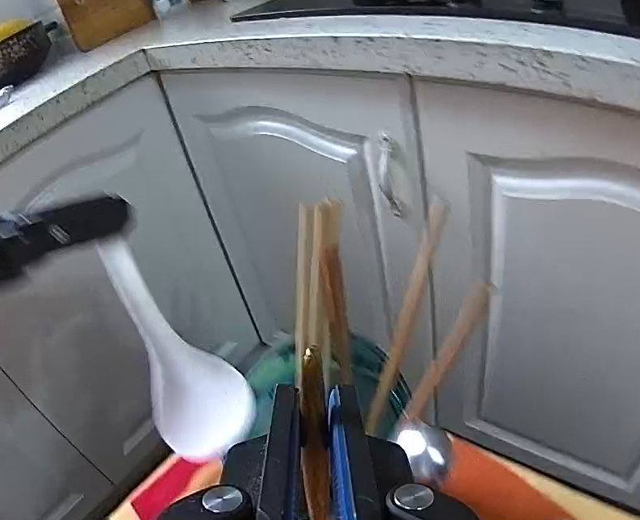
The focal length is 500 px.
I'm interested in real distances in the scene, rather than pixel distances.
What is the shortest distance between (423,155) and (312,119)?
5.86 inches

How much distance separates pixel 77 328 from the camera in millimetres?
743

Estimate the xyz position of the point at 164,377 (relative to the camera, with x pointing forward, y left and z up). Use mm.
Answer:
(234, 77, -58)

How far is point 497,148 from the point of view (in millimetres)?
465

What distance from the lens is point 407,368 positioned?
81.7 centimetres

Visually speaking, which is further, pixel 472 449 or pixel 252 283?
pixel 252 283

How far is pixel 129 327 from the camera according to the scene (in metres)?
0.831

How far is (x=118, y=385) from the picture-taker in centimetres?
83.8

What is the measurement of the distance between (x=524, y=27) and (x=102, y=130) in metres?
0.589

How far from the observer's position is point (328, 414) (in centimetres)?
11.4

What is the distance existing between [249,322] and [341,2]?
0.717 meters

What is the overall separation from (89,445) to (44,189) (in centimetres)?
48.6

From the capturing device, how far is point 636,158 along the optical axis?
370 millimetres

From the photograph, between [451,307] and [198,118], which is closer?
[451,307]

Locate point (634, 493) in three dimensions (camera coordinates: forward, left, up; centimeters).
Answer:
(62.8, -51.9, -37.5)

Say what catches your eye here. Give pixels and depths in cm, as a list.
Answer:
- orange-and-red patterned tablecloth [582, 509]: 30.6 cm
- brown-gold fork [315, 429]: 11.7 cm
- teal utensil cup [364, 364]: 30.9 cm
- metal spoon [424, 449]: 23.9 cm

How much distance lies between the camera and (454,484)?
0.353m
